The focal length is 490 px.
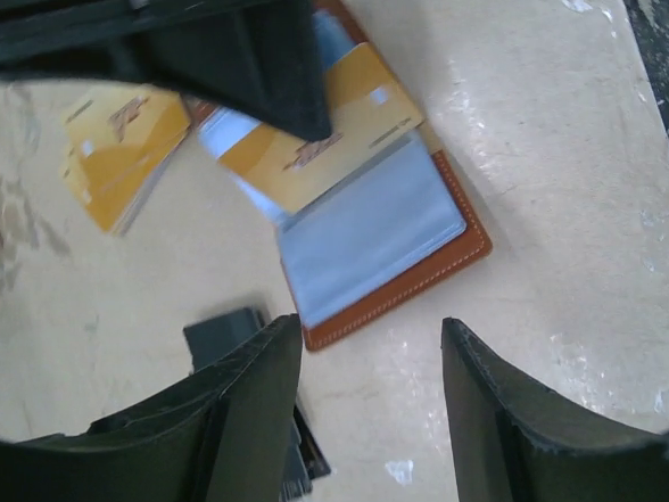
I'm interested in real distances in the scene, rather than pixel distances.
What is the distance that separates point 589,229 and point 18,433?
43.9cm

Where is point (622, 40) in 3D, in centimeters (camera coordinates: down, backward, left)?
(-9.3, -20.0, -12.7)

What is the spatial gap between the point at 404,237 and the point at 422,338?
0.063 metres

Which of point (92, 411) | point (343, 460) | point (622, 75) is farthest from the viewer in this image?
point (92, 411)

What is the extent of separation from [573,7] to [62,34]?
19.9 cm

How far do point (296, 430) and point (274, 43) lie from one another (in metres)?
0.206

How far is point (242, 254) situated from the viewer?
299mm

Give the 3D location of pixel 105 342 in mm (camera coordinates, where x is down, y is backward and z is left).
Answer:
(63, -357, 156)

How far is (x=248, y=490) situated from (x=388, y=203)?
0.163 meters

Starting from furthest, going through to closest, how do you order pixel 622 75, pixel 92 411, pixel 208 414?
pixel 92 411
pixel 622 75
pixel 208 414

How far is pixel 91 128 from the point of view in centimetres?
31.6

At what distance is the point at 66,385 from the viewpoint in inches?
14.98

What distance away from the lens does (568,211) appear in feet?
0.719

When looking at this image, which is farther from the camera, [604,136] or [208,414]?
[604,136]

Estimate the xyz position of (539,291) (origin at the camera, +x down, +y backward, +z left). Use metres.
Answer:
(0.020, -0.230, -0.101)

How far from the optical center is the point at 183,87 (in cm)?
18.3

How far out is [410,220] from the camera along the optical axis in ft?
0.753

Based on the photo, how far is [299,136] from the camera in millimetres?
217

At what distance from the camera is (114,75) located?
169 mm

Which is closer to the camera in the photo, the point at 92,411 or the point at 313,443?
the point at 313,443

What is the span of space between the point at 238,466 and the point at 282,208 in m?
0.177

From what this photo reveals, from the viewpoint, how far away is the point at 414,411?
267 mm
